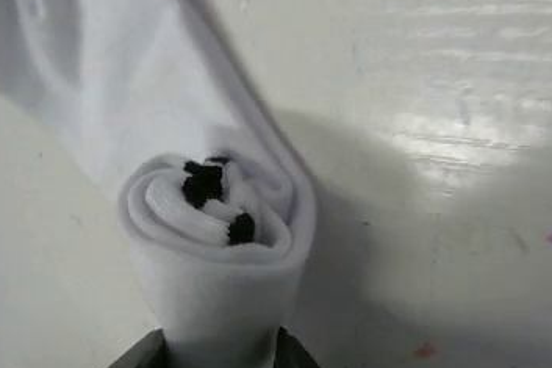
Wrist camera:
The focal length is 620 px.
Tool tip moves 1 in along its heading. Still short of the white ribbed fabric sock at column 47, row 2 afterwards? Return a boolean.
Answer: true
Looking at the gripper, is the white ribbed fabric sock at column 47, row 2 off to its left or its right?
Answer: left
